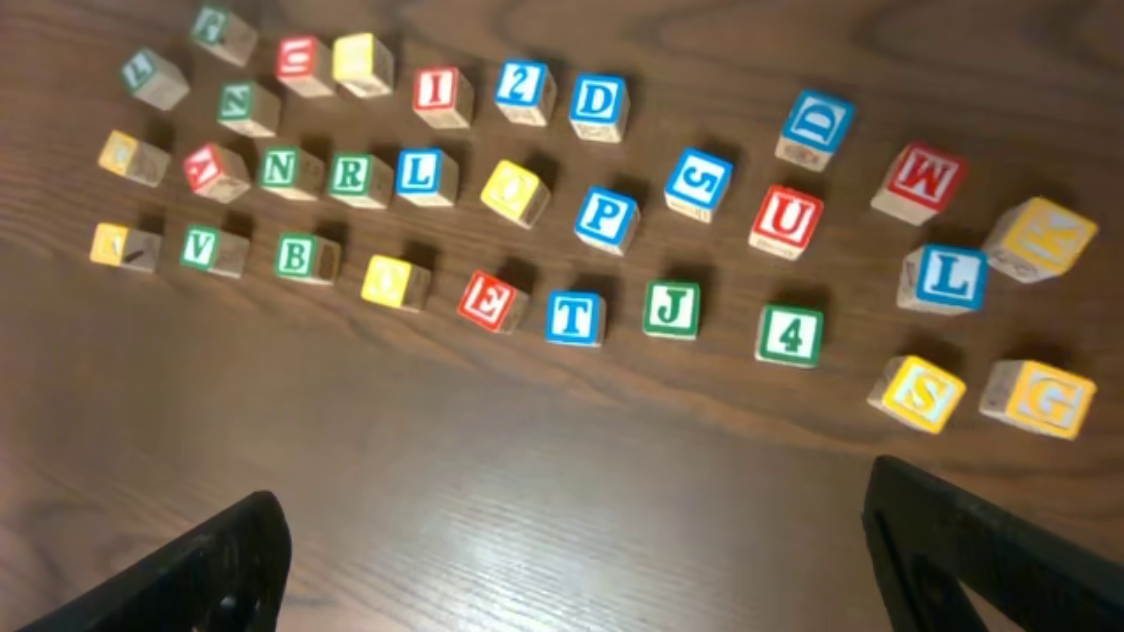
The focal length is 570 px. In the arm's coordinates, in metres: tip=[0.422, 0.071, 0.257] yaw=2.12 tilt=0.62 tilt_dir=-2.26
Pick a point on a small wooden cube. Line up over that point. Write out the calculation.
Small wooden cube: at (1037, 397)
Where the gripper would land: (657, 436)
Error right in the picture ≈ 0.186 m
Error up in the picture ≈ 0.023 m
Picture right, in the arm's axes = (cos(yaw), sin(yaw)) = (cos(2.12), sin(2.12)) = (-0.522, 0.853)
Picture up, in the arm's axes = (-sin(yaw), cos(yaw)) = (-0.853, -0.522)
Move = error right × picture right + error up × picture up = 0.186 × (-0.522, 0.853) + 0.023 × (-0.853, -0.522) = (-0.117, 0.147) m
Target = tip + move = (0.422, 0.071) + (-0.117, 0.147) = (0.305, 0.218) m
Distance to move = √((-0.117)² + 0.147²) = 0.188 m
Already lined up (within 0.02 m)? 0.188 ≥ 0.02, so no
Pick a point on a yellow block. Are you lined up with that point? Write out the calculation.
Yellow block: at (922, 395)
Where the gripper would land: (657, 436)
Error right in the picture ≈ 0.137 m
Error up in the picture ≈ 0.024 m
Picture right, in the arm's axes = (cos(yaw), sin(yaw)) = (cos(2.12), sin(2.12)) = (-0.522, 0.853)
Picture up, in the arm's axes = (-sin(yaw), cos(yaw)) = (-0.853, -0.522)
Move = error right × picture right + error up × picture up = 0.137 × (-0.522, 0.853) + 0.024 × (-0.853, -0.522) = (-0.092, 0.104) m
Target = tip + move = (0.422, 0.071) + (-0.092, 0.104) = (0.330, 0.175) m
Distance to move = √((-0.092)² + 0.104²) = 0.139 m
Lined up (within 0.02 m)? 0.139 ≥ 0.02, so no
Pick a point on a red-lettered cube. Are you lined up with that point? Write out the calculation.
Red-lettered cube: at (791, 213)
Where the gripper would land: (657, 436)
Error right in the picture ≈ 0.078 m
Error up in the picture ≈ 0.123 m
Picture right, in the arm's axes = (cos(yaw), sin(yaw)) = (cos(2.12), sin(2.12)) = (-0.522, 0.853)
Picture up, in the arm's axes = (-sin(yaw), cos(yaw)) = (-0.853, -0.522)
Move = error right × picture right + error up × picture up = 0.078 × (-0.522, 0.853) + 0.123 × (-0.853, -0.522) = (-0.146, 0.002) m
Target = tip + move = (0.422, 0.071) + (-0.146, 0.002) = (0.276, 0.073) m
Distance to move = √((-0.146)² + 0.002²) = 0.146 m
Lined up (within 0.02 m)? 0.146 ≥ 0.02, so no
